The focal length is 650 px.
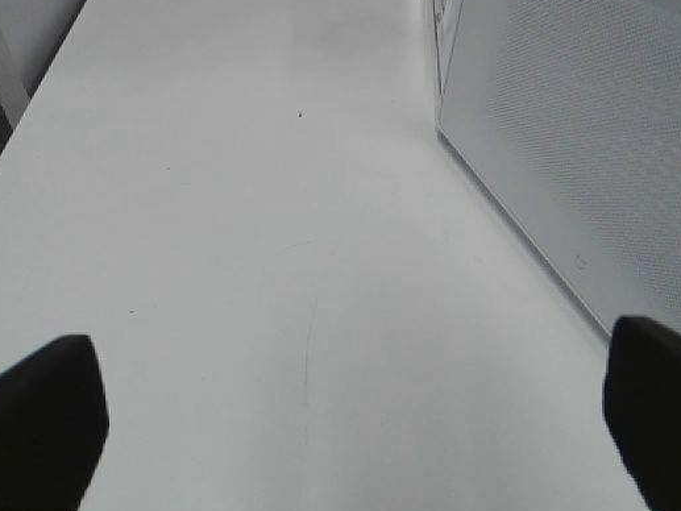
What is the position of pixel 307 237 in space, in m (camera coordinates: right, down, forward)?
(-0.024, -0.013, 0.467)

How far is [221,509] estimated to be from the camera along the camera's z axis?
1.130ft

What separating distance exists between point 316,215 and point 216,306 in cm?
10.5

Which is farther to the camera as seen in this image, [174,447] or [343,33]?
[343,33]

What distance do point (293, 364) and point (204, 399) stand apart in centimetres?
5.6

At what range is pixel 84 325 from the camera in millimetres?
412

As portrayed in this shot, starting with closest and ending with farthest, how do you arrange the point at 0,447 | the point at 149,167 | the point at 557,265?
1. the point at 0,447
2. the point at 557,265
3. the point at 149,167

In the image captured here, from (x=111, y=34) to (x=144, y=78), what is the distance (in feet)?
0.255

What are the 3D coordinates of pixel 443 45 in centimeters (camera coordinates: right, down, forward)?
(8.7, -17.8, 54.9)

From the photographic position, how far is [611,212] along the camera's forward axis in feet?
1.242

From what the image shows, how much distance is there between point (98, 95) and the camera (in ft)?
1.831

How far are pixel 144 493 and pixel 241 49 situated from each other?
415 millimetres

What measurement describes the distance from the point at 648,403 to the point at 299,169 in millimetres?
423

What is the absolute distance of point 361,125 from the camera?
1.804ft

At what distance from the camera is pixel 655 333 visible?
109 mm

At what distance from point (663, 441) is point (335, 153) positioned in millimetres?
441

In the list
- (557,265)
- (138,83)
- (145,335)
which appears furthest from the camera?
(138,83)

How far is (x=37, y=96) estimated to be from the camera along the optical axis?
0.553 metres

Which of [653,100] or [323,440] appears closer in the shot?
[653,100]

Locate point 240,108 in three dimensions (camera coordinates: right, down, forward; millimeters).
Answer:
(-85, -125, 557)

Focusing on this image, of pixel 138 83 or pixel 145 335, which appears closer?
pixel 145 335

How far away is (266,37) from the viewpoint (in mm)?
627

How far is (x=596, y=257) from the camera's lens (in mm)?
407
